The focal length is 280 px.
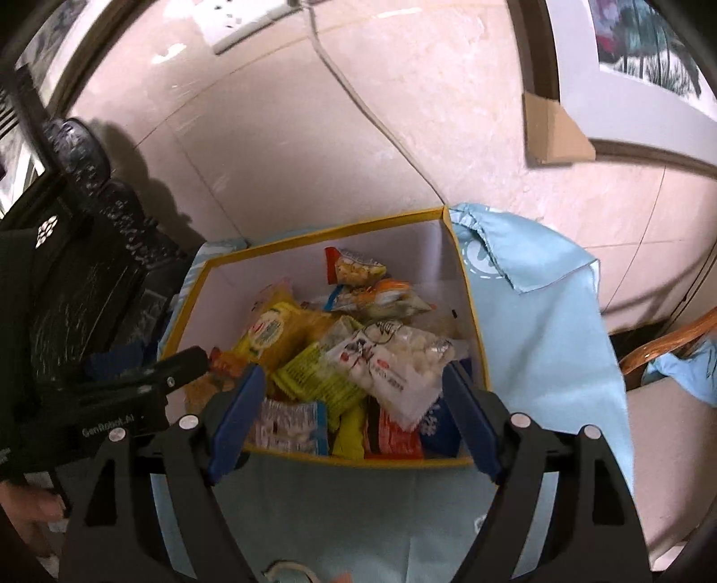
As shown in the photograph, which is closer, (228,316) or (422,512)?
(422,512)

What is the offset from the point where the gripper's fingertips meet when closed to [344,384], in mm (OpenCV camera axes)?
(-11, 44, 107)

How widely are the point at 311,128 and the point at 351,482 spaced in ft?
1.344

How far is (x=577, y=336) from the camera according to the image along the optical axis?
0.784 feet

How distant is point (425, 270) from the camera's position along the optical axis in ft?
1.088

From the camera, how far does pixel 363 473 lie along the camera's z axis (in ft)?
0.772

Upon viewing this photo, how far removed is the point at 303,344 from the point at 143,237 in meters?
0.358

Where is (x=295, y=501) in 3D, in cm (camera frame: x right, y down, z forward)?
(-6.5, 22.4, 23.1)

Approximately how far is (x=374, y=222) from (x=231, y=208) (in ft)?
0.899

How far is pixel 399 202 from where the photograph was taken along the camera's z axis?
1.256ft

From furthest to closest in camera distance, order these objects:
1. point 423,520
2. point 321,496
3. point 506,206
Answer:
point 506,206, point 321,496, point 423,520

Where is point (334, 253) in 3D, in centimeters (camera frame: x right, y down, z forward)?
(-2.3, -4.5, 30.9)

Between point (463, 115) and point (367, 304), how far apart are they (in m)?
0.254

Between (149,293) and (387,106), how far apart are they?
20.55 inches

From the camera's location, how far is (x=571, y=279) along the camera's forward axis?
28.0 centimetres

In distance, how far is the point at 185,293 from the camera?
14.93 inches

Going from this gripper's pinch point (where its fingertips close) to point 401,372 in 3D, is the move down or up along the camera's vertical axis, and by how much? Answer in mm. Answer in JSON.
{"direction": "down", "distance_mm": 23}

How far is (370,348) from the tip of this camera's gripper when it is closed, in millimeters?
99

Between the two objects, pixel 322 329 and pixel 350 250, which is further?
pixel 350 250

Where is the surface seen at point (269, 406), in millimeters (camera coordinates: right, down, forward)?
(-80, 106, 235)

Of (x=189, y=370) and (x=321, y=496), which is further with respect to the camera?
(x=321, y=496)

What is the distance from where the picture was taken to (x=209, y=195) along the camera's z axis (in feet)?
1.284

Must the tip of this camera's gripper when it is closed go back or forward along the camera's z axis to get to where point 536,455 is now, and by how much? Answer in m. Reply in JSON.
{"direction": "back", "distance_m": 0.076}

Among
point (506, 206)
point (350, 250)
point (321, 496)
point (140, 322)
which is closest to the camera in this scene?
point (321, 496)

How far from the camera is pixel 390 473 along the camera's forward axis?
0.749 ft

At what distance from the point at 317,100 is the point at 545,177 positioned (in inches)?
12.90

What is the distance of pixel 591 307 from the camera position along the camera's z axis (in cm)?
25.1
